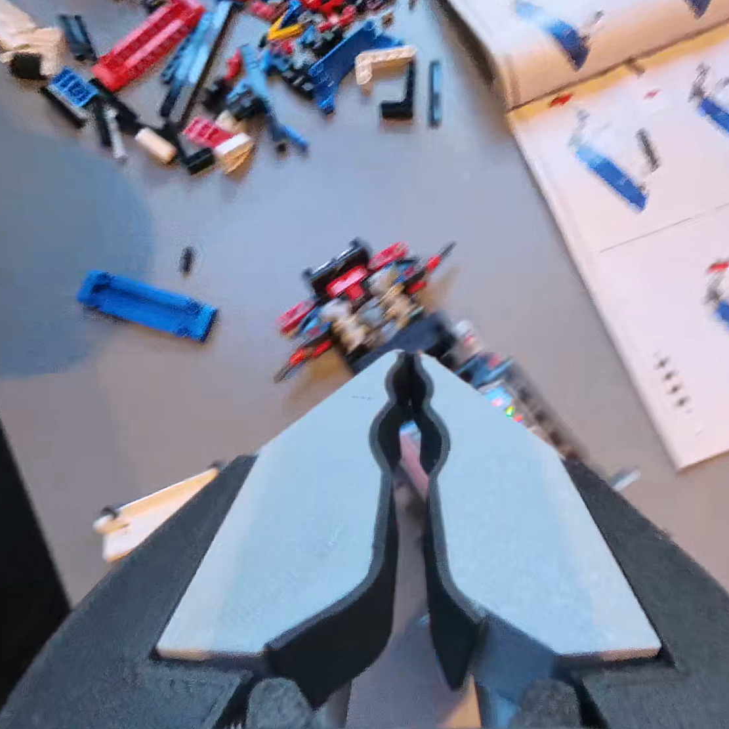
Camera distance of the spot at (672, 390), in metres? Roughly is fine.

It's about 0.28 m away.

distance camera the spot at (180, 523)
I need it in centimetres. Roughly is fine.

That's 8 cm.

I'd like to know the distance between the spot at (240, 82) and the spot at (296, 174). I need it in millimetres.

About 80 mm.

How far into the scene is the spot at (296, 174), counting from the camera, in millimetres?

Roughly 365 mm from the viewpoint.

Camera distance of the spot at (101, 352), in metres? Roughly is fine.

Its depth is about 0.35 m.

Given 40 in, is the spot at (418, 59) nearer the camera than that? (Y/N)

Y

